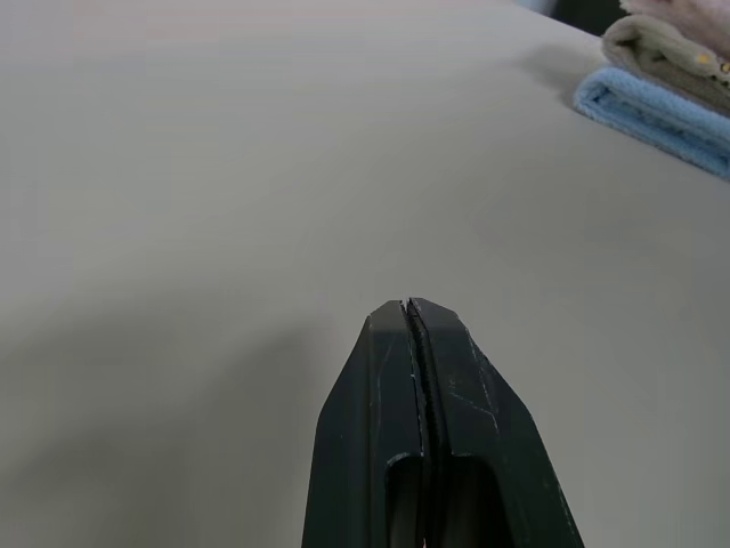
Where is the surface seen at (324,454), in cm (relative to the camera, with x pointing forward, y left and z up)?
(5.9, 0.5, -2.4)

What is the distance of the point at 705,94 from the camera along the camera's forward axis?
0.340 metres

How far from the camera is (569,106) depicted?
1.284 ft

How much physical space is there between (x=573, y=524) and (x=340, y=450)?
30 mm

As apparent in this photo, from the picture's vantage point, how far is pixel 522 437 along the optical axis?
2.42 inches

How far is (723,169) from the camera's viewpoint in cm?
34.5

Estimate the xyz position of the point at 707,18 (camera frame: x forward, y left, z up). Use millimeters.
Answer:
(336, -259, 195)

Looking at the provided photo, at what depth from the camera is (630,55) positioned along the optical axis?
0.362 metres

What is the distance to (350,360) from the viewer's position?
0.241 ft

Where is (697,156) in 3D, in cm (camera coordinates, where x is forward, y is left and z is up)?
(35.1, -26.3, 9.4)

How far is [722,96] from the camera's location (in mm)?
334

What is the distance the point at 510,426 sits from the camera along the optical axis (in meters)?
0.062

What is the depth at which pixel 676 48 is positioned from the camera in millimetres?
340
